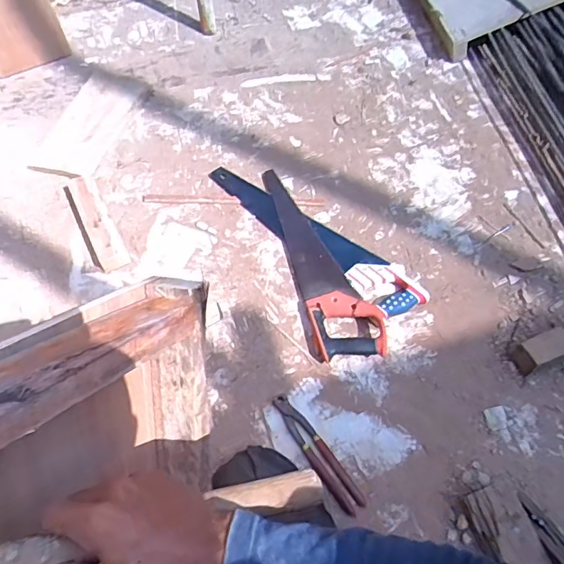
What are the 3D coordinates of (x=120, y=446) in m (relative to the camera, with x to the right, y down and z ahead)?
(-0.188, 0.192, 0.554)

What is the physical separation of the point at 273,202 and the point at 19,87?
2.575 feet

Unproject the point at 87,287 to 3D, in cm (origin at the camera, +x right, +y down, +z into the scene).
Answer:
(-39.3, 1.1, 95.9)

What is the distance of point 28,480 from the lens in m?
0.434

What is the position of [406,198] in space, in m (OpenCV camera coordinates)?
(0.285, -0.191, 1.083)

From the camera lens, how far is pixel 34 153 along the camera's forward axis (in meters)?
1.144

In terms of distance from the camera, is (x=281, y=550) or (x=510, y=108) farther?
(x=510, y=108)

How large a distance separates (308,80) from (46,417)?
3.810ft

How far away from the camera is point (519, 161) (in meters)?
1.142

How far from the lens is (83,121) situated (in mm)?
1176

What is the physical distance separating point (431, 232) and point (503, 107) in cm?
46.2

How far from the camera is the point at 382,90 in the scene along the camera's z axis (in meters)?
1.254

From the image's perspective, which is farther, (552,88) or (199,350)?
(552,88)

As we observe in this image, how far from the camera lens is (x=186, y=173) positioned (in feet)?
3.654

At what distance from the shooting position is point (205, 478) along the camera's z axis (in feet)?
2.067

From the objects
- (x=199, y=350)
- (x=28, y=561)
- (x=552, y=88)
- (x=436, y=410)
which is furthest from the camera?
(x=552, y=88)

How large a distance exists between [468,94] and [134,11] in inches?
39.71

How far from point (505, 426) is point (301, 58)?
1.054 metres

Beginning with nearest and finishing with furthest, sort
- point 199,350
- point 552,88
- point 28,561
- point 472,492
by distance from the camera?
point 28,561 < point 199,350 < point 472,492 < point 552,88

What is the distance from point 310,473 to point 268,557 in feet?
0.386

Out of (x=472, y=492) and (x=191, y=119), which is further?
(x=191, y=119)

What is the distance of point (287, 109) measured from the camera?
1231 mm

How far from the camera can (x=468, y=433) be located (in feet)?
2.679
